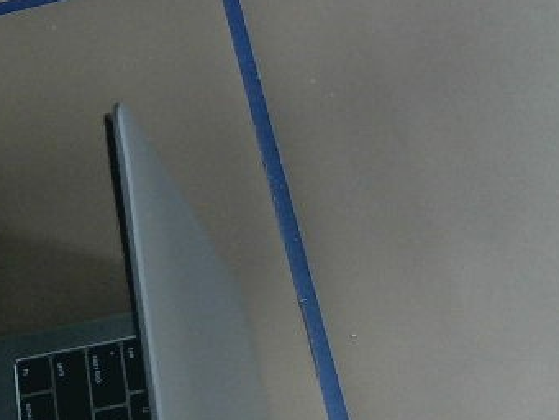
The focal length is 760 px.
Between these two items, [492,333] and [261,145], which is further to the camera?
[261,145]

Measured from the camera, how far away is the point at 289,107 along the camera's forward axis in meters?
0.45

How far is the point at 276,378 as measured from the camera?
0.39 m

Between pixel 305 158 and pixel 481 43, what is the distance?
12.4 centimetres

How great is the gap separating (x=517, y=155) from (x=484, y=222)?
44 mm

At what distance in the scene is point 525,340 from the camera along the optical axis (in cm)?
39.2

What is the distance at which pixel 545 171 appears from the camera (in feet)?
1.40

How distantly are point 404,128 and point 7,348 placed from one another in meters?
0.25

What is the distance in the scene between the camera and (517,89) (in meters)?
0.45

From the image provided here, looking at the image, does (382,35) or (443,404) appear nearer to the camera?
(443,404)

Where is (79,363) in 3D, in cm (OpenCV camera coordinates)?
(-10.4, 8.0, 38.6)

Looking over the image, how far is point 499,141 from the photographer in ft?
1.43

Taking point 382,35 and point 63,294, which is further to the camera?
point 382,35

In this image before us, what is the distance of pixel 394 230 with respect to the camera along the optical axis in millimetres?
416

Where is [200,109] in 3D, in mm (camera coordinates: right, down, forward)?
(-46, -59, 447)

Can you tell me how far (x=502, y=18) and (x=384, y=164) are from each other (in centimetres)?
11.7

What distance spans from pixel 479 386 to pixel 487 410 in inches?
0.49

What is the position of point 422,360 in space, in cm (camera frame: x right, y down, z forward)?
(7.2, 7.6, 38.9)

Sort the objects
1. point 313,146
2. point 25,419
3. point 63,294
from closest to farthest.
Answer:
1. point 25,419
2. point 63,294
3. point 313,146

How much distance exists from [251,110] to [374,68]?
76 mm

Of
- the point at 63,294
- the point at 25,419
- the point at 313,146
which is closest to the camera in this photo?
the point at 25,419

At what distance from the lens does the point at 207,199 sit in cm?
42.6

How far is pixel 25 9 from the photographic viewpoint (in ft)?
1.57
